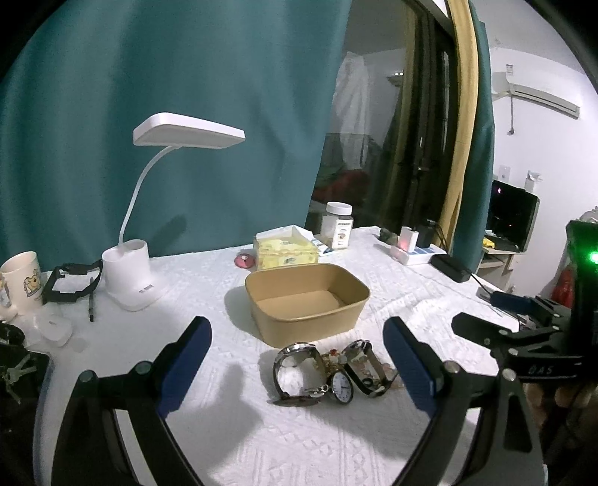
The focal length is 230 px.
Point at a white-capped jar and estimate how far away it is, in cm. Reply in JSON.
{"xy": [337, 221], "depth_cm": 55.1}
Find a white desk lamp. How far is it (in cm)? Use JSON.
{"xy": [131, 284], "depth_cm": 30.0}
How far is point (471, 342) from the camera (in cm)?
28.8
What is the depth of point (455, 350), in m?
0.276
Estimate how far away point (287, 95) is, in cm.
38.4
